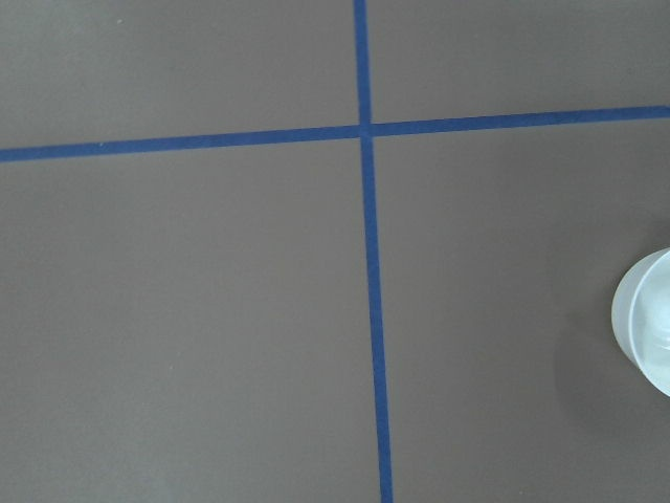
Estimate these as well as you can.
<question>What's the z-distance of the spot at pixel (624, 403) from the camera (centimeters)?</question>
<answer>38.6</answer>
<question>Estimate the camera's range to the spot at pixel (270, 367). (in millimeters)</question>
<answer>388</answer>
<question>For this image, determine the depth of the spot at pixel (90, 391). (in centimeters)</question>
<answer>39.0</answer>
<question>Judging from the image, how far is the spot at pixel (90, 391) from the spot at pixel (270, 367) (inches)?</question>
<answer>5.8</answer>
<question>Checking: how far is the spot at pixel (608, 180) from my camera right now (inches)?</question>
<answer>14.9</answer>
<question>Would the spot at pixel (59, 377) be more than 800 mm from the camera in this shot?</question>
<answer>No</answer>
